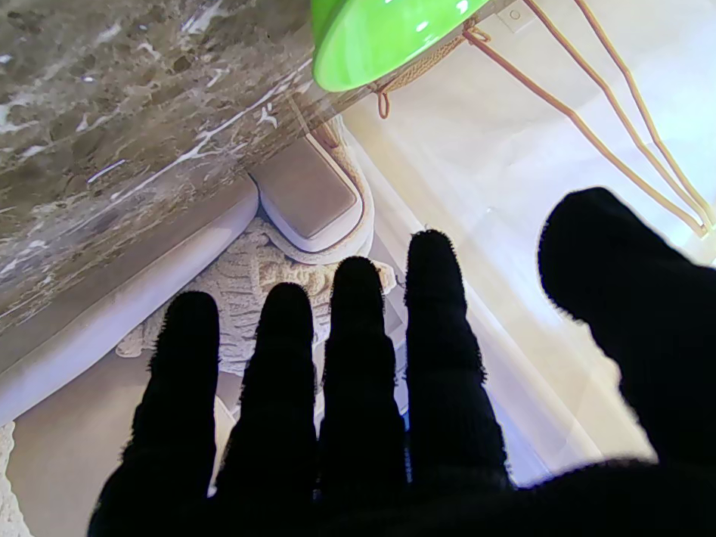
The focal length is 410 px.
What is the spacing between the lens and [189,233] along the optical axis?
45.7cm

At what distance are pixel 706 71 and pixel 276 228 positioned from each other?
66.1 centimetres

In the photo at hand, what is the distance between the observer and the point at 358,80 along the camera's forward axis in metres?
0.220

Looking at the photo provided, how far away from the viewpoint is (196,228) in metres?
0.458

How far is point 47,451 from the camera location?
1.491 feet

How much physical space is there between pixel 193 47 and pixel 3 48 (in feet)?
0.267

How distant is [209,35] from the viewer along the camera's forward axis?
0.619 ft

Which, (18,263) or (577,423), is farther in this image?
(577,423)

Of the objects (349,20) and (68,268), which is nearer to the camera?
(349,20)

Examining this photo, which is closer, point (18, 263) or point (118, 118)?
point (118, 118)

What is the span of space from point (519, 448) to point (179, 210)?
0.448 metres

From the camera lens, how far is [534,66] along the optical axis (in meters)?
0.561

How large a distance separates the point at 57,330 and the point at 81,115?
0.361 m

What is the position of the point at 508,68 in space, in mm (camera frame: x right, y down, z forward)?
(199, -266, 553)

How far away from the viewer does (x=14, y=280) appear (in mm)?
325

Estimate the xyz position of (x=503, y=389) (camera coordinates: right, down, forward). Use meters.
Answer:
(0.160, 0.133, 0.463)

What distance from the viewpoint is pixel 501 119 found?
0.527 m
